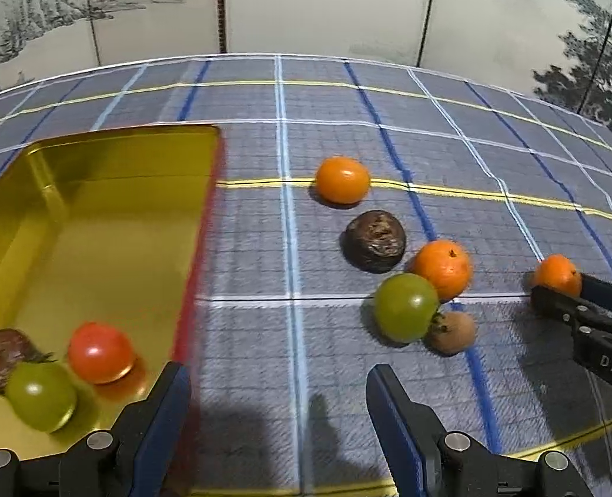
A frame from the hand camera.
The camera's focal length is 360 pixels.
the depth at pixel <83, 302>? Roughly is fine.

From where the picture was taken, pixel <83, 302> is about 19 cm away.

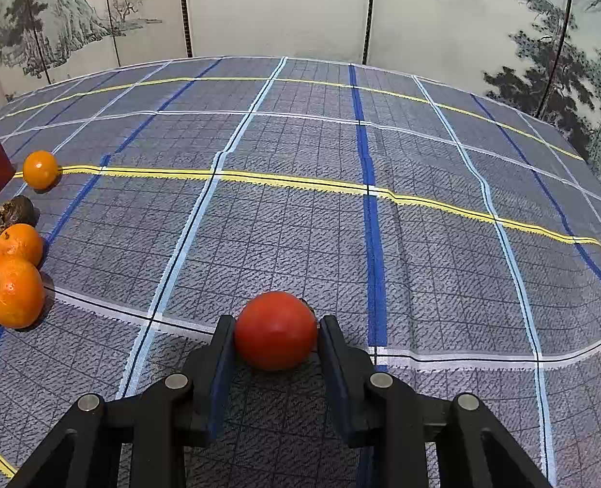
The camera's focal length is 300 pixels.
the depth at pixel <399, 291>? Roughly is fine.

From where the picture was taken, pixel <399, 291> is about 14 cm away.

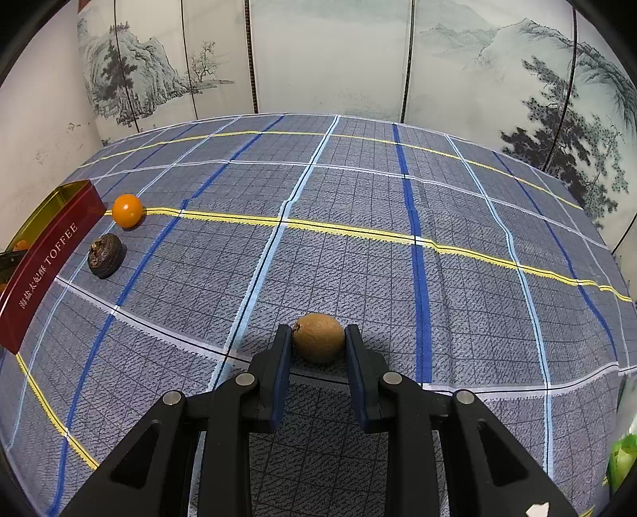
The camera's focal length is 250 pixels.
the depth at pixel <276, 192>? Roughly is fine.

From where the picture was taken, pixel <276, 192> is about 22 cm away.

